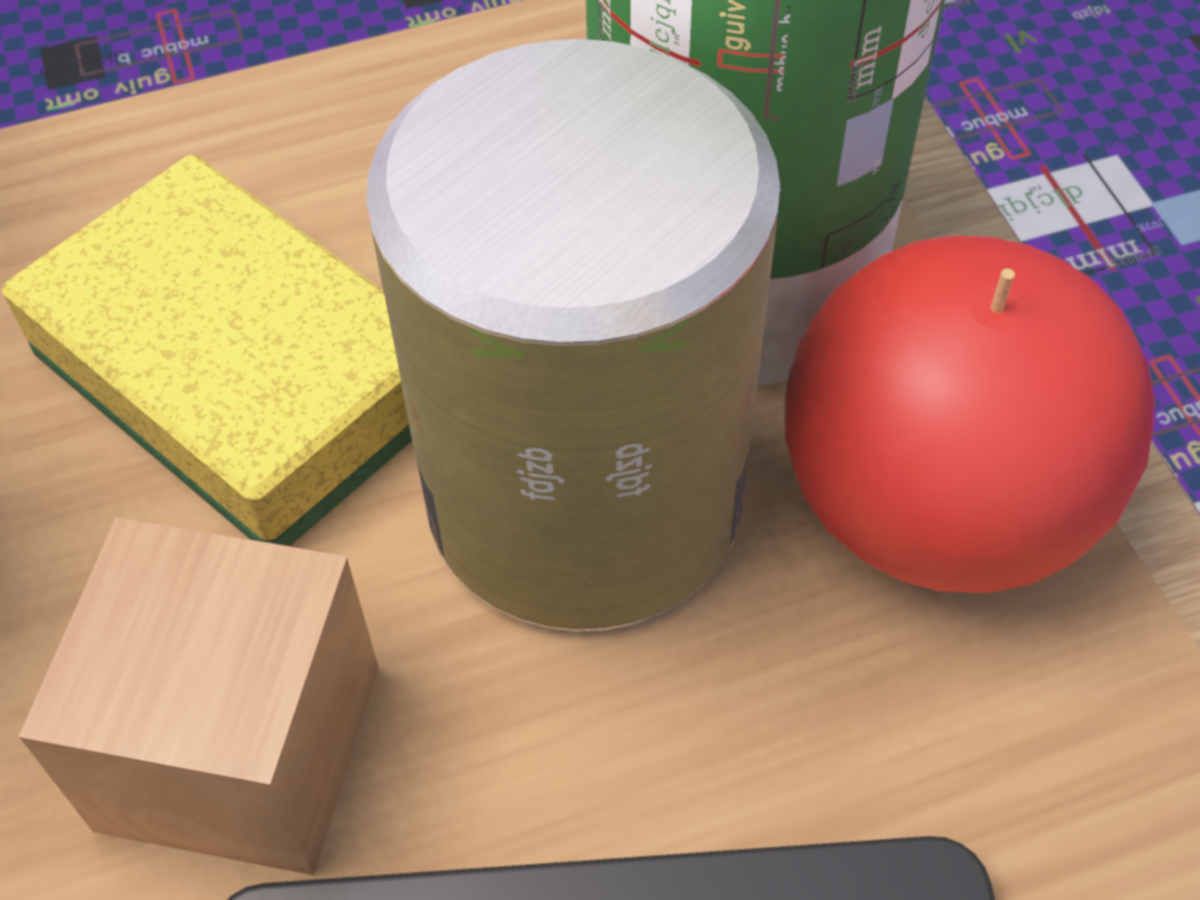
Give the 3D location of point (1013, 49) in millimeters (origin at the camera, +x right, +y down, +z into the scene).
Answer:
(380, -368, 1417)

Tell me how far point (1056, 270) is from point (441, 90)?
0.129m

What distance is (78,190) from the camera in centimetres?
42.4

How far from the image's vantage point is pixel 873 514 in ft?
1.020

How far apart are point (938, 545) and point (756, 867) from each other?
0.073 m

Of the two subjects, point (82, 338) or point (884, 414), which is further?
point (82, 338)

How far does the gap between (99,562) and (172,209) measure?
0.380 ft

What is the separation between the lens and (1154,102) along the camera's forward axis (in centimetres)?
137.6

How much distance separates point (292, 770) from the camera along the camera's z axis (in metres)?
0.287

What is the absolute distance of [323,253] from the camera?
0.373 metres

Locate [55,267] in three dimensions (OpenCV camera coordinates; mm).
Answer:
(-131, -44, 372)

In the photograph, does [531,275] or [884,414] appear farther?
[884,414]

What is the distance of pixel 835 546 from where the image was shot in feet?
1.169

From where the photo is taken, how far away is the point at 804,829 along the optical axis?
318mm

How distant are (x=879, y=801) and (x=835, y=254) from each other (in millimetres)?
121

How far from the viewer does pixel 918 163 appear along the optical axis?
0.426m

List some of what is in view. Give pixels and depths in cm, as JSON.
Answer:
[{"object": "cube", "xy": [207, 695], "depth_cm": 28.4}, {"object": "sponge", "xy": [223, 348], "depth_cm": 35.7}]
